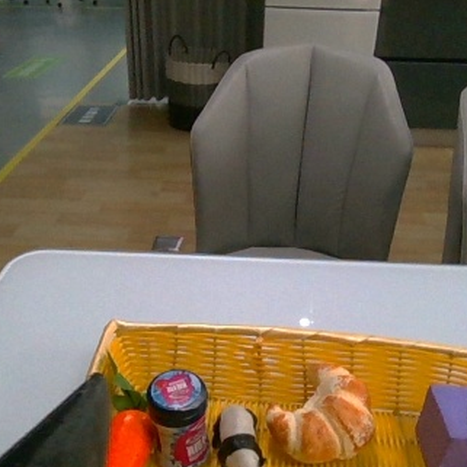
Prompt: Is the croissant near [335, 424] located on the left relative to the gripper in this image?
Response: No

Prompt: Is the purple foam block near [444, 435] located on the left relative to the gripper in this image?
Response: No

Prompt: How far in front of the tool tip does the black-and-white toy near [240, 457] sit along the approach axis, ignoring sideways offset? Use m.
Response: 0.25

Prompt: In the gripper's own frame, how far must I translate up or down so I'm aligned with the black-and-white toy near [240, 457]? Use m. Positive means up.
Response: -0.28

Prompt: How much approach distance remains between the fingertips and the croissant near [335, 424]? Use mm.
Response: 276

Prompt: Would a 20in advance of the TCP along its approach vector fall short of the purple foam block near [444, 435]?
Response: No

